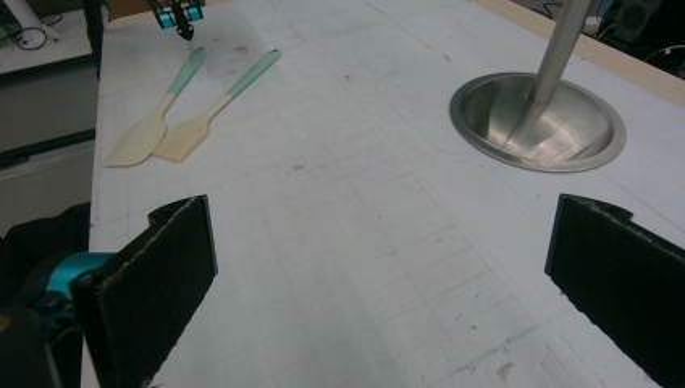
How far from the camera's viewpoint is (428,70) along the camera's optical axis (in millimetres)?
386

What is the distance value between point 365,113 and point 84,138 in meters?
1.447

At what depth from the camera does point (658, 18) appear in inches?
46.59

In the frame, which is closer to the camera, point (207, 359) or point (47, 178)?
point (207, 359)

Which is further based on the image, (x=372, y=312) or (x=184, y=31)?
(x=184, y=31)

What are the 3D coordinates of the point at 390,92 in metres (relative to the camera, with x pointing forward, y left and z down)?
(0.360, -0.049, -0.103)

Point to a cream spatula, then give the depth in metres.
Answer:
[134,141], 0.329 metres

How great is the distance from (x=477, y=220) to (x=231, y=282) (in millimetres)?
171

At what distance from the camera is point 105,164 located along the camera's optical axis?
308mm

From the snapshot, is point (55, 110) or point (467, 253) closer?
point (467, 253)

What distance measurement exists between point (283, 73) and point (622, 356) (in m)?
0.375

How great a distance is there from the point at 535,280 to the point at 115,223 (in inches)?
11.61

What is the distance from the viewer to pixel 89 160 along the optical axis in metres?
1.268

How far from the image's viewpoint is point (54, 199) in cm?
115.1

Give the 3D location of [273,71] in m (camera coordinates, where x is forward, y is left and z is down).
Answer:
(0.401, 0.078, -0.139)

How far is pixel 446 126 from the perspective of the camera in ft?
1.046

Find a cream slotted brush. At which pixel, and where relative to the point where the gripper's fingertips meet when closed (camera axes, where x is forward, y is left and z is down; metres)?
[184,133], offset (0.219, 0.158, -0.063)

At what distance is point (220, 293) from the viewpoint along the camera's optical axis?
0.220 metres

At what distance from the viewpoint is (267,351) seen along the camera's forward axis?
19.5 centimetres
